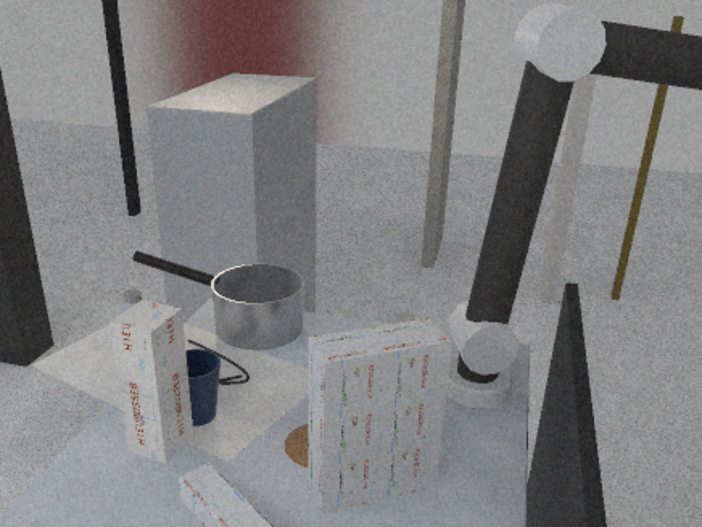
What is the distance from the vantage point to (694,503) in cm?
195.2

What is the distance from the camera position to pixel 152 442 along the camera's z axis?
91.3 cm

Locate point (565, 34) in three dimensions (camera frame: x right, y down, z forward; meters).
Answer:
(0.259, -0.276, 0.853)

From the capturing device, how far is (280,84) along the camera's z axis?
7.691ft

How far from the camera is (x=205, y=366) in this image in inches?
40.43

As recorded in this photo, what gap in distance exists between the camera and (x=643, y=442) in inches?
86.45

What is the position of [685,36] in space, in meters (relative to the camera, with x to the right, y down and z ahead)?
(0.423, -0.287, 0.903)

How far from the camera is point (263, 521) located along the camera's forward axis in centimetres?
78.1

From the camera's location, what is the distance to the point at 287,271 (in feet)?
4.275

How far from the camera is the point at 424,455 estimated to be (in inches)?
34.23

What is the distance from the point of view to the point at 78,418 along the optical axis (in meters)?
2.192
